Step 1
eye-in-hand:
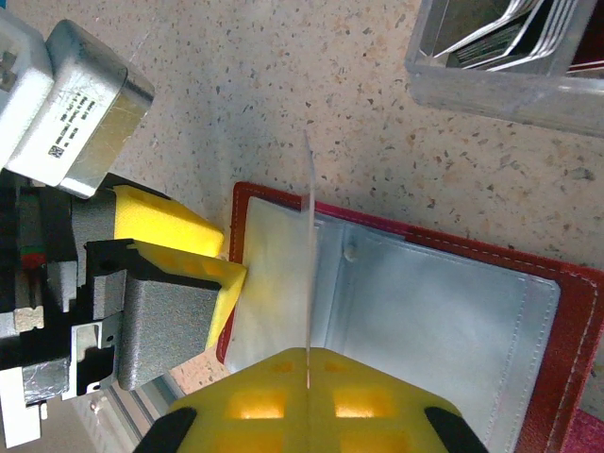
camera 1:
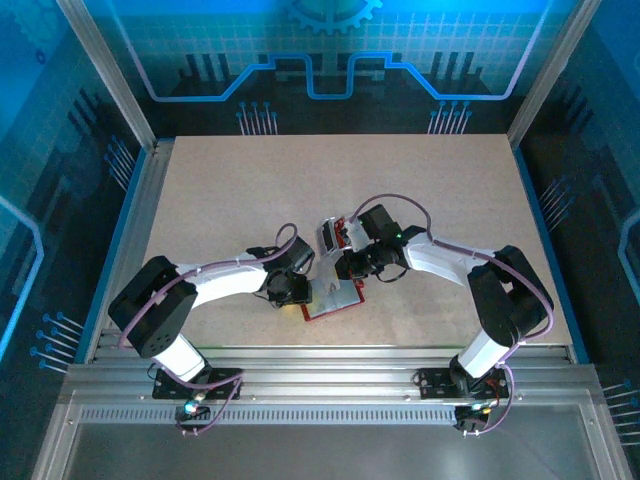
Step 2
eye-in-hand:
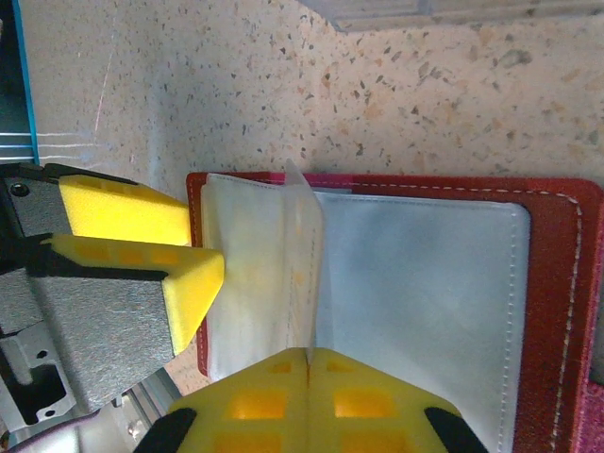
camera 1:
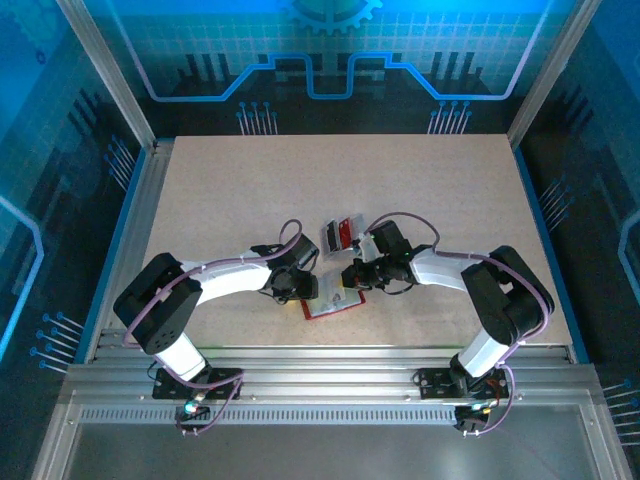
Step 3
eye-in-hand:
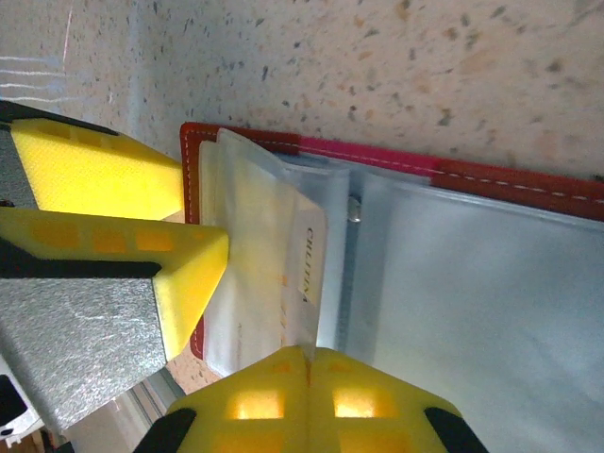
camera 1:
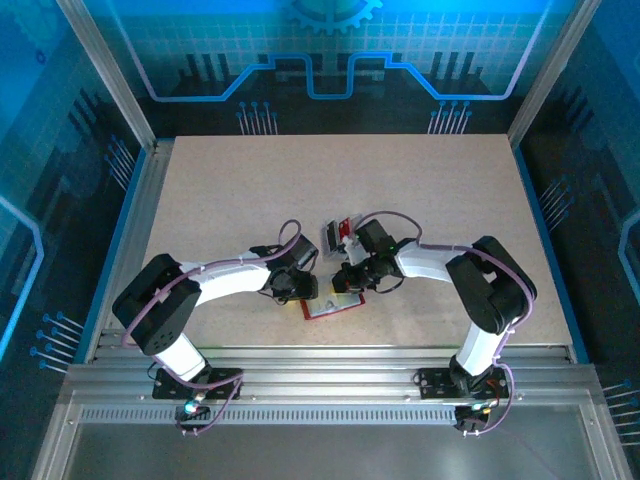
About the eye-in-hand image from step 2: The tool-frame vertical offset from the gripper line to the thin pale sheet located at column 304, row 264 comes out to 1.2 cm up.
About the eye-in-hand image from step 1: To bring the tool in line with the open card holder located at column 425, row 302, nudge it right.
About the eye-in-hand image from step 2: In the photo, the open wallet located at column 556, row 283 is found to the right of the gripper.
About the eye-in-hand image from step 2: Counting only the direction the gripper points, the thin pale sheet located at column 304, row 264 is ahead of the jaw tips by 2.9 cm.
